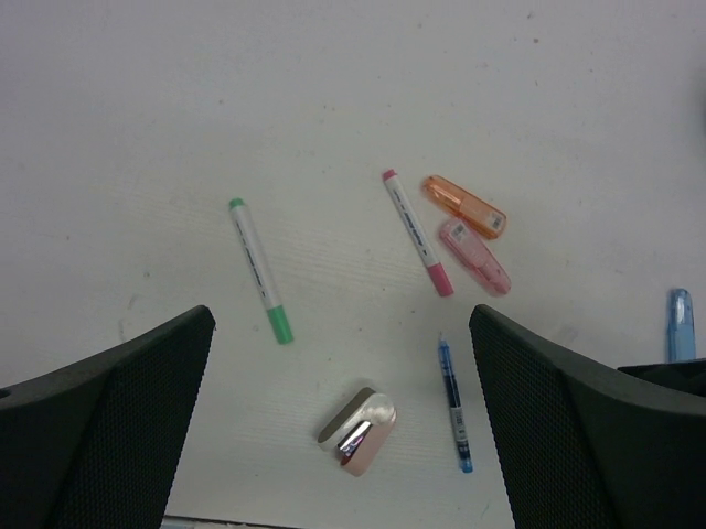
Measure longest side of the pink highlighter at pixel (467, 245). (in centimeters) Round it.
About 9 centimeters.
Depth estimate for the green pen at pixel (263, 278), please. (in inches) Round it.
About 14 inches.
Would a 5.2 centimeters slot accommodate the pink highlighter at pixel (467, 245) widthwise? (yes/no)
Yes.
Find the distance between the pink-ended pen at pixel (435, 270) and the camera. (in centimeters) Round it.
About 38 centimeters.
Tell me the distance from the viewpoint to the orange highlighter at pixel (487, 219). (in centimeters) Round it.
About 39 centimeters.
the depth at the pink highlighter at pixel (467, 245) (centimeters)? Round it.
About 38 centimeters.
